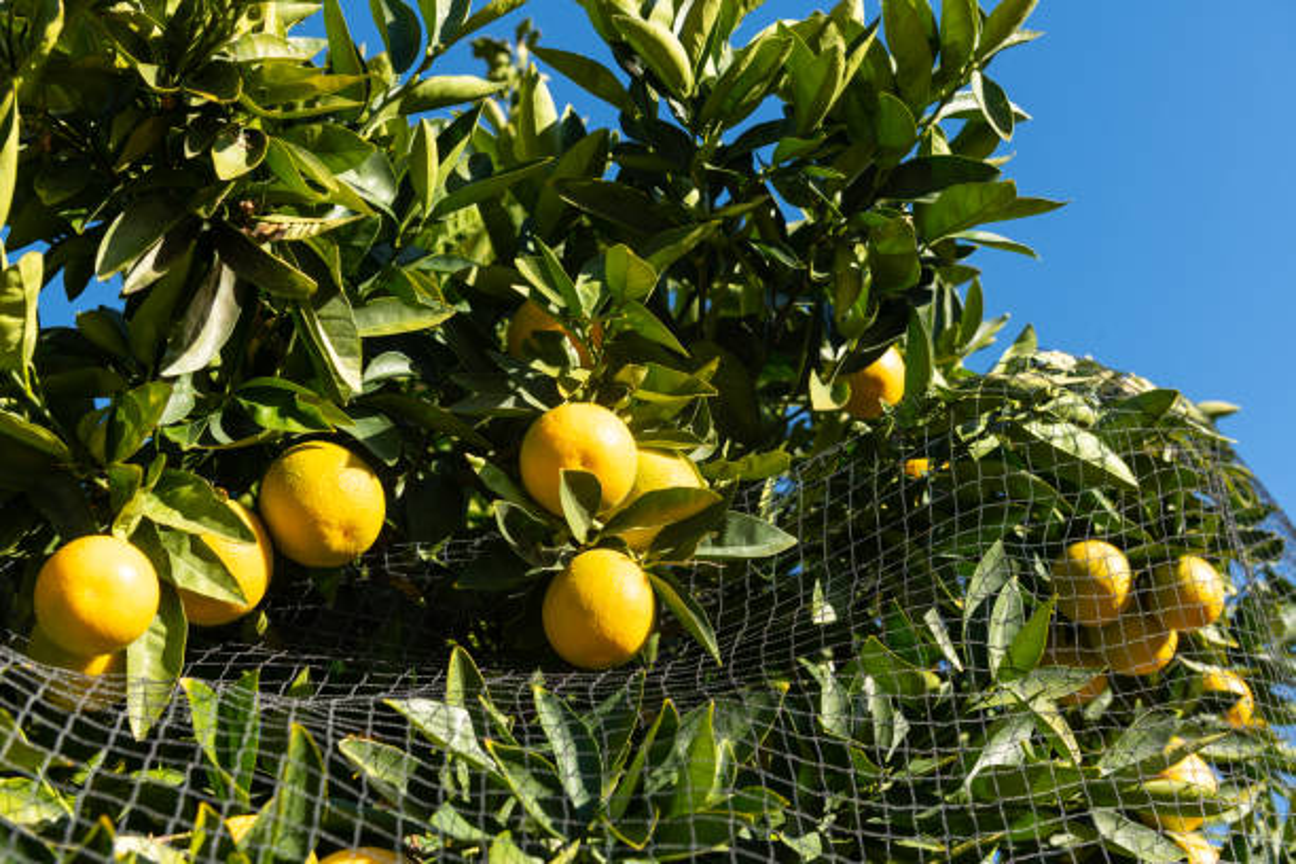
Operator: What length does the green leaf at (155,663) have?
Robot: 3.6 inches
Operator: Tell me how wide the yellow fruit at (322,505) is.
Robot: 3.0 inches
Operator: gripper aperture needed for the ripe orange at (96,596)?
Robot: 2.8 inches
